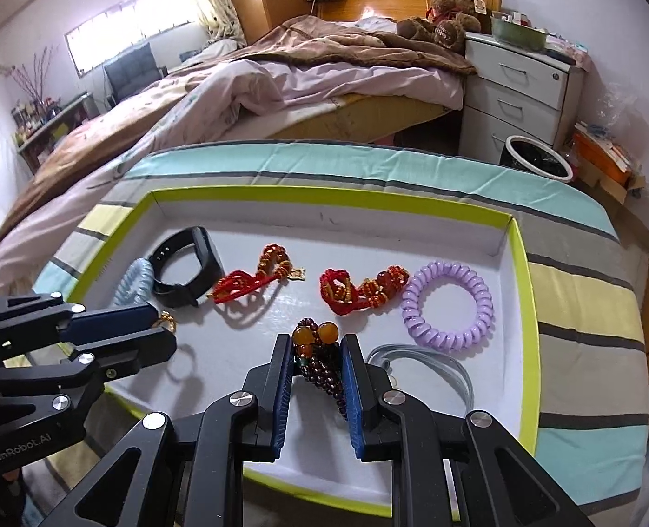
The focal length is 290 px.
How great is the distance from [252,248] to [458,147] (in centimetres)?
121.6

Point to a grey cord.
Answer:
(430, 361)

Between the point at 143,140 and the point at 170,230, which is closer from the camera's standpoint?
the point at 170,230

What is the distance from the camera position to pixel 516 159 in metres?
0.64

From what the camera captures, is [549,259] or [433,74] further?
[433,74]

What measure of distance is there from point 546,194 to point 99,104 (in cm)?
291.1

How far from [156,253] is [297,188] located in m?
0.11

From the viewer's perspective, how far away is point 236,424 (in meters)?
0.07

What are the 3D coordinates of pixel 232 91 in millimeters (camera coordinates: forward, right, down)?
(540, -204, -392)

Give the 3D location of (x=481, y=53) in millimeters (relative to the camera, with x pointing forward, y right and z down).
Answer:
(670, 544, -722)

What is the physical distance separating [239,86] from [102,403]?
651 mm

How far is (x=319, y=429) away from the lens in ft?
0.37

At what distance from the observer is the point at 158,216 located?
223mm

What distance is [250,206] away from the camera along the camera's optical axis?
19.5cm

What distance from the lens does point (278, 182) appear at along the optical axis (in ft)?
0.78

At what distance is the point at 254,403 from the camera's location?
0.240 feet

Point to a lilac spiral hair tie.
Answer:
[449, 307]

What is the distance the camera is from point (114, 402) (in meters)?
0.13
